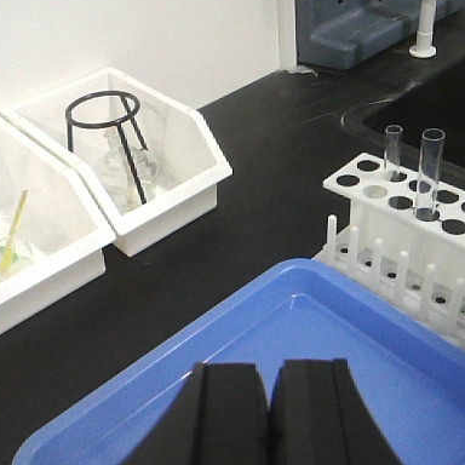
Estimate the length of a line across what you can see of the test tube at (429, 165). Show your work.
Real span ~ 8.3 cm
Edge pixels: (423, 219), (434, 129)
Span in pixels = sqrt((434 - 423)**2 + (219 - 129)**2) = 91 px
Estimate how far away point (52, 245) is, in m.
0.648
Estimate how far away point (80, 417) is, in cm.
47.3
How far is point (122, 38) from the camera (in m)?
0.771
